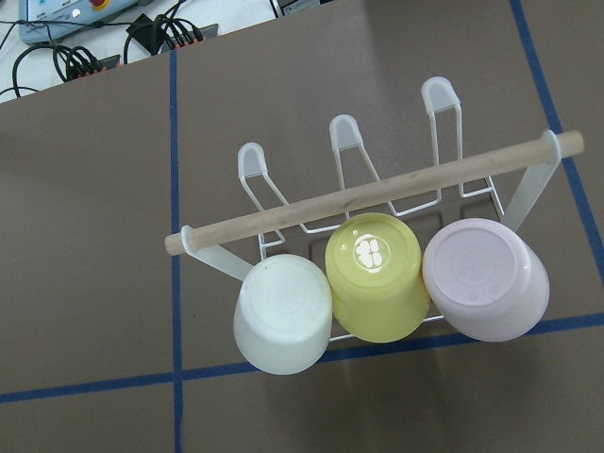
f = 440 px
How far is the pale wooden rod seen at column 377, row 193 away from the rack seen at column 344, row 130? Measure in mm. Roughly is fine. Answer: 60 millimetres or so.
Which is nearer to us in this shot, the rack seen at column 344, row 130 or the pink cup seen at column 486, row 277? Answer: The pink cup, it seems.
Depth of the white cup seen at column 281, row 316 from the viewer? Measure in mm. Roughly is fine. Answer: I'd estimate 260 millimetres.
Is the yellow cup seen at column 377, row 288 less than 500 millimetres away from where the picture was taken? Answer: Yes
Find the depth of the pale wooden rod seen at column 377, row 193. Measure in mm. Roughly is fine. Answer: Approximately 252 millimetres.
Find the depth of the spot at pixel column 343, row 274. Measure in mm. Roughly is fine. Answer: 256 millimetres from the camera.
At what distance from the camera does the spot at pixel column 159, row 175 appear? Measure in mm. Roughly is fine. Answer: About 512 millimetres.
